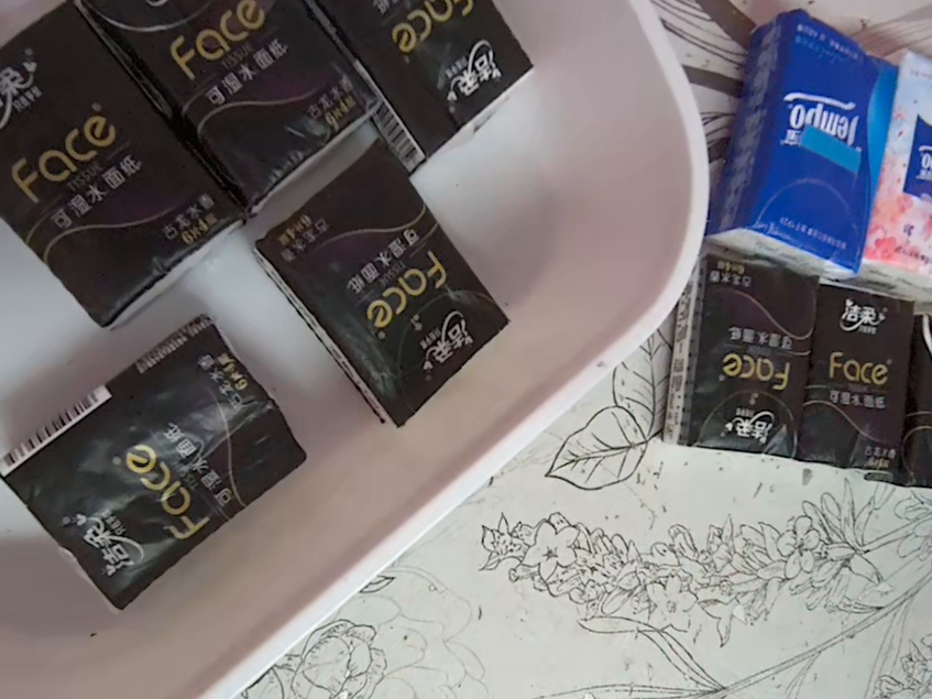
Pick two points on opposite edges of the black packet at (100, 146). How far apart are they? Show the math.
Real size: about 4.5 cm
Opposite edges: (7, 223), (153, 104)
Apparent size = sqrt((153 - 7)^2 + (223 - 104)^2) = 188 px
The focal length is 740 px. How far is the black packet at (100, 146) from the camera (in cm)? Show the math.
Distance from the camera = focal length * real size / apparent size = 740 * 4.5 / 188 = 17.7 cm
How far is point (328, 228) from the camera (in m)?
0.204
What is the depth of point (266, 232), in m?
0.219
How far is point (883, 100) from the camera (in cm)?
26.1
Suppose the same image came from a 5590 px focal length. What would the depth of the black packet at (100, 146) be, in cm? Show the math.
Distance from the camera = focal length * real size / apparent size = 5590 * 4.5 / 188 = 133.8 cm
